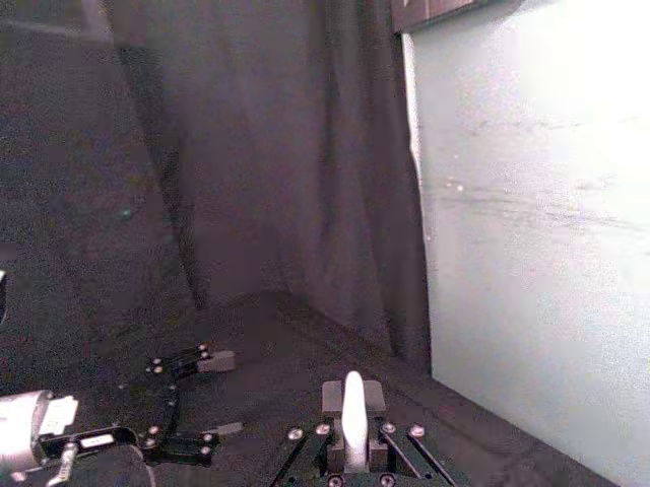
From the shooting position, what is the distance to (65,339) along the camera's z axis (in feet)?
2.31

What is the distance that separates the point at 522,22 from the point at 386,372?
0.55m

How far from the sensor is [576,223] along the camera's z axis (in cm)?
60.3

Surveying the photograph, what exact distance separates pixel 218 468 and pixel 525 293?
56.9cm

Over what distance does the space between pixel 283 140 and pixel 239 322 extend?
1.174ft

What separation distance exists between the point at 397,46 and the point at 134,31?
1.524ft

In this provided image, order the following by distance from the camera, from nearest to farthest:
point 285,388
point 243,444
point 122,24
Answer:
point 243,444 → point 285,388 → point 122,24

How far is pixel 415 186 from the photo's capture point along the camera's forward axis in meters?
0.82

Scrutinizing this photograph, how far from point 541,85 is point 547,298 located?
13.51 inches

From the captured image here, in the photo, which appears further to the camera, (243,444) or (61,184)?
(61,184)

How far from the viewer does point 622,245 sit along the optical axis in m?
0.56

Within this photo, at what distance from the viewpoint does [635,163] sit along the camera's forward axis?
1.715 ft

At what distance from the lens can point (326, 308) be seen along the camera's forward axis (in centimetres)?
90.6

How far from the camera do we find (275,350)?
2.049 feet

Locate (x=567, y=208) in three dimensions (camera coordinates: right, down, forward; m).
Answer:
(0.373, -0.055, 0.609)

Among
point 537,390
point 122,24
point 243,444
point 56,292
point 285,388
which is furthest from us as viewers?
point 537,390

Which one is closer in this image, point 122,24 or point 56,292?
point 122,24

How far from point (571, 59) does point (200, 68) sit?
58.3 cm

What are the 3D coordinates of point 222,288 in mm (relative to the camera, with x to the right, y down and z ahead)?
(-209, 92, 825)

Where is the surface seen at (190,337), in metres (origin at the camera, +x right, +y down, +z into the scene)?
(-0.237, 0.166, 0.706)

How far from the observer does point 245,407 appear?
1.650 ft

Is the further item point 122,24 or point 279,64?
point 279,64

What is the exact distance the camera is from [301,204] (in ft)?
2.72
